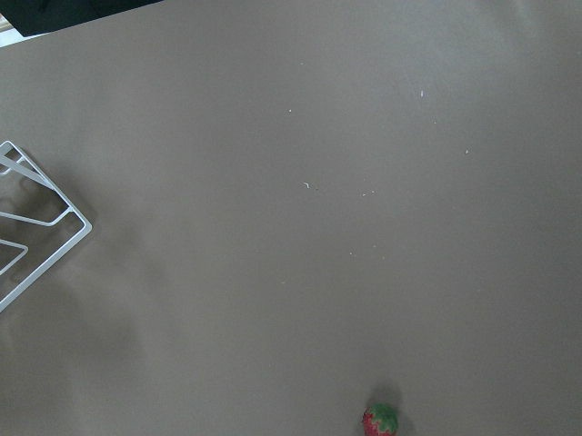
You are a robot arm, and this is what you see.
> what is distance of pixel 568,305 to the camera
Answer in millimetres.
approximately 419 mm
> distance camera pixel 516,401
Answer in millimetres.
approximately 400 mm
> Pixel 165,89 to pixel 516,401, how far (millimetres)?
approximately 478 mm
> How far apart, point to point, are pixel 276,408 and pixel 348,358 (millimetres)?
approximately 82 mm
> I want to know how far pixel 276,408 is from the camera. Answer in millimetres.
approximately 398 mm
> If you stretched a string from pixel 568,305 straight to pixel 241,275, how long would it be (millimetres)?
approximately 327 mm
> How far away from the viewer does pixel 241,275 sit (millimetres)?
approximately 424 mm
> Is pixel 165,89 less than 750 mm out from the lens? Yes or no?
yes
